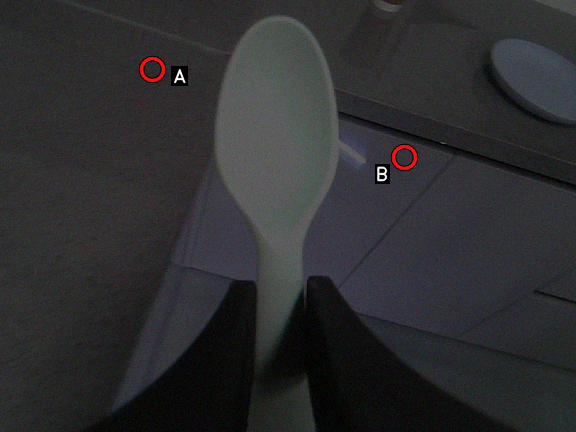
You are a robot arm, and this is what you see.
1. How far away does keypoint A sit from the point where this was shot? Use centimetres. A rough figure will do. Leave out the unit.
62
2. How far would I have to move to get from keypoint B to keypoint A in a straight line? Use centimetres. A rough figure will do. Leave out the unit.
44
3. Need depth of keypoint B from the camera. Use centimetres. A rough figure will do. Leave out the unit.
79
